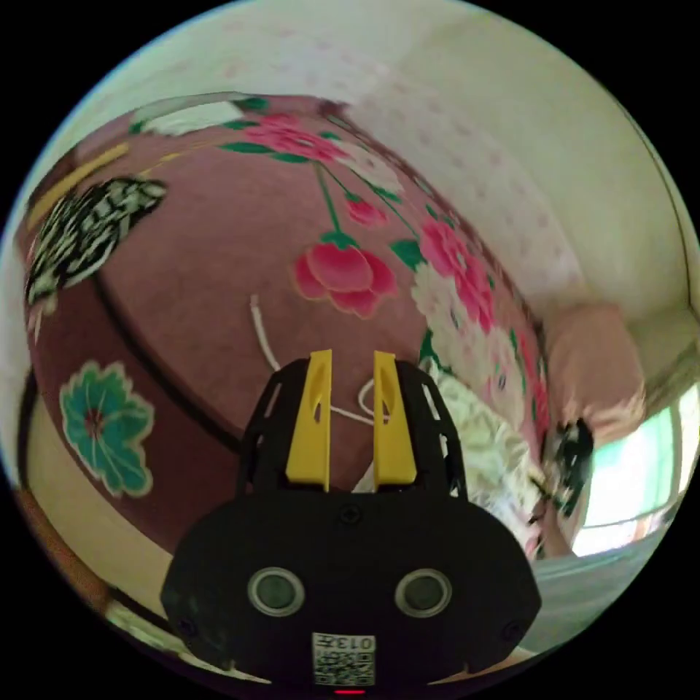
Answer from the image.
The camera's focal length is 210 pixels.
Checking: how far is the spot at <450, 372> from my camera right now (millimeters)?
479 millimeters
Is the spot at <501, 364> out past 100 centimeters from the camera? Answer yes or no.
no
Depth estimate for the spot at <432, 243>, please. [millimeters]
703 millimeters
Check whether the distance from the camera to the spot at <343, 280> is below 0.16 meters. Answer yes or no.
no
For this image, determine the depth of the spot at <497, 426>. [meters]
0.489 meters
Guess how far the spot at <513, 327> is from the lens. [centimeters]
97.1 centimeters
